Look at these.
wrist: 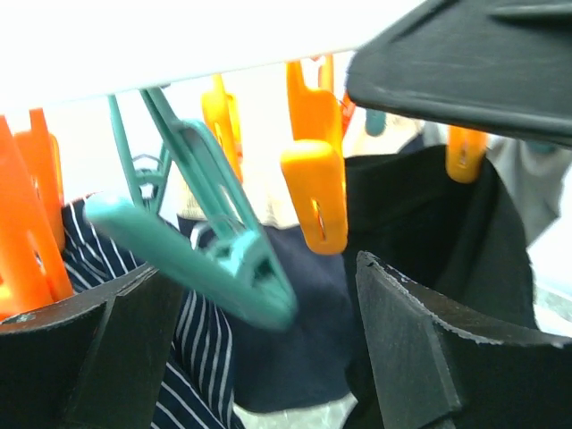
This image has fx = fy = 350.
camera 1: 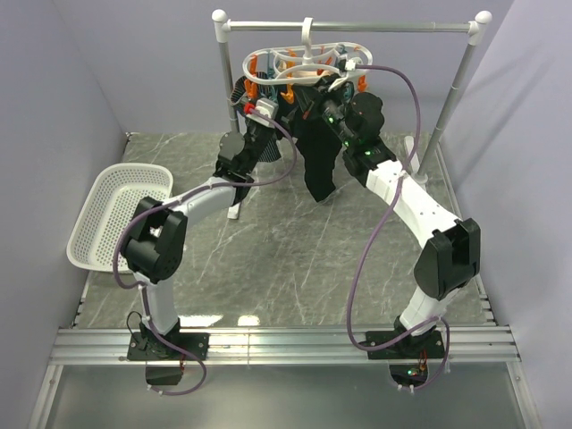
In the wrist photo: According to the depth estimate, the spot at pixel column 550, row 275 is 0.645m from the camera.
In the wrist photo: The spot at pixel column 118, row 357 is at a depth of 0.090m.
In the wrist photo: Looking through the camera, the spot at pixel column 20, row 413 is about 0.061m away.
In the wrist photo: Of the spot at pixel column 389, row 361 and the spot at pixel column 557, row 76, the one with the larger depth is the spot at pixel column 389, row 361.
